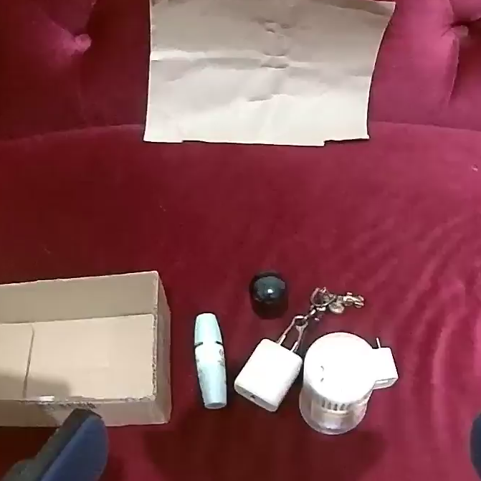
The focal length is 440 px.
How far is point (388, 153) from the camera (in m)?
0.560
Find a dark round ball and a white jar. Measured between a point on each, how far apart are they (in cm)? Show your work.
Dark round ball: pixel (269, 293), depth ≈ 40.1 cm
White jar: pixel (337, 383), depth ≈ 31.0 cm
Difference in the image plane ≈ 8.2 cm
Depth difference = 40.1 - 31.0 = 9.1 cm
Straight-line distance = sqrt(difference in the image plane^2 + depth difference^2) = sqrt(8.2^2 + 9.1^2) = 12.2 cm
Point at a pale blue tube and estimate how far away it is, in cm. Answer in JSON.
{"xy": [209, 361], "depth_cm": 37.7}
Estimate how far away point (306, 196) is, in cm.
51.0
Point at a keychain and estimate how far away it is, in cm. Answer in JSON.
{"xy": [269, 381], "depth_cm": 36.7}
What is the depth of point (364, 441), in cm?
36.4
